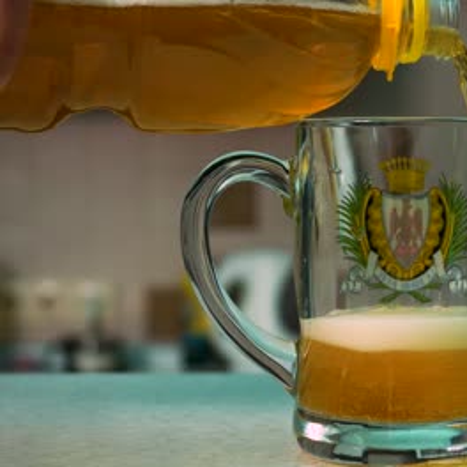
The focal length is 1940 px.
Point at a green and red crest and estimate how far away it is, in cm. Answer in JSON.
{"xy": [405, 232], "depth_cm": 78.4}
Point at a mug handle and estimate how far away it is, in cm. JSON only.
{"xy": [202, 257], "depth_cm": 83.9}
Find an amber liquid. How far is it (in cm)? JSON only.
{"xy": [402, 372], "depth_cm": 78.9}
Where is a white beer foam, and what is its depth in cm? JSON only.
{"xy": [407, 329], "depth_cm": 78.7}
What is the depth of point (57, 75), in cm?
89.0
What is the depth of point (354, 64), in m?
0.927
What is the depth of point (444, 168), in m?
0.793
